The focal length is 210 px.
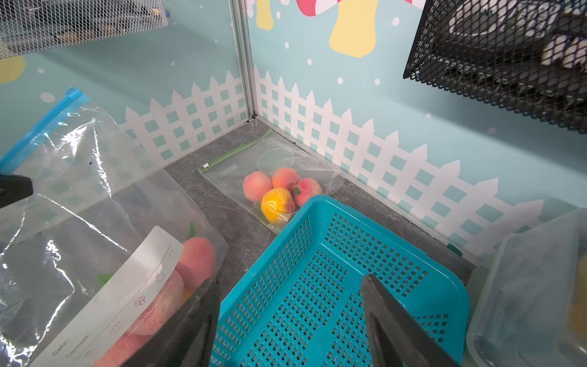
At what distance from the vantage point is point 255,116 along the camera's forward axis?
0.786 meters

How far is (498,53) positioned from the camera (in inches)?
7.00

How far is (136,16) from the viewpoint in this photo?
0.344 metres

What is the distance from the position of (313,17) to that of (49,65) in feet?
1.761

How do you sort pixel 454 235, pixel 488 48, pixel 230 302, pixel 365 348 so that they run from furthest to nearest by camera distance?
1. pixel 454 235
2. pixel 365 348
3. pixel 230 302
4. pixel 488 48

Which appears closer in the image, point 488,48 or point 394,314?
point 394,314

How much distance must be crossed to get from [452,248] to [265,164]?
49.5 cm

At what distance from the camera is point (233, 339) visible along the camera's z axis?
12.15 inches

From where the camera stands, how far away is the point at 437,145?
0.409 metres

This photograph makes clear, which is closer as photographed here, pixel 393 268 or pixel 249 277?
pixel 249 277

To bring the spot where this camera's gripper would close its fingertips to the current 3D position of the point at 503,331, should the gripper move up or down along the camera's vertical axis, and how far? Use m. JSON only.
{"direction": "down", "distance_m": 0.114}

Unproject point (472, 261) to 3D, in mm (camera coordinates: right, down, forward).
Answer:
(399, 171, 446)

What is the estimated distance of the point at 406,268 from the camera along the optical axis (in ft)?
1.125

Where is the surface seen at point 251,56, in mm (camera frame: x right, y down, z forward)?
(-120, -361, 657)

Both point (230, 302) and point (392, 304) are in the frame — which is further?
point (230, 302)

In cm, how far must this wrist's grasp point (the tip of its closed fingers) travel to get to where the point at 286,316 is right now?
31.8

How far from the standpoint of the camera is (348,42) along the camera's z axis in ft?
1.411

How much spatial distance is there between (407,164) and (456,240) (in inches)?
7.90

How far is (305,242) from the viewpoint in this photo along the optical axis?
1.343ft

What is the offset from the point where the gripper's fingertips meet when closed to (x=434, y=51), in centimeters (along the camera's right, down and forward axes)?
(14.6, -16.9, 11.2)

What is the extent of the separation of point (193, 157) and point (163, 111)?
0.144 meters

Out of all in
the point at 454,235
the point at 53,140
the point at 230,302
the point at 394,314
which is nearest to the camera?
the point at 394,314

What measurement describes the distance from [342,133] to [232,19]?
436 millimetres

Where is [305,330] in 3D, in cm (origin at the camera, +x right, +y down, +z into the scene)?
(2.8, 24.1, 34.7)

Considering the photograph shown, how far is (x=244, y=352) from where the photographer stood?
327mm

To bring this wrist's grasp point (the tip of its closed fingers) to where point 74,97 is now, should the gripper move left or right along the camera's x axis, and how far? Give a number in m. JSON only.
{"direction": "left", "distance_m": 0.226}

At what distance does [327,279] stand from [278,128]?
50.4 centimetres
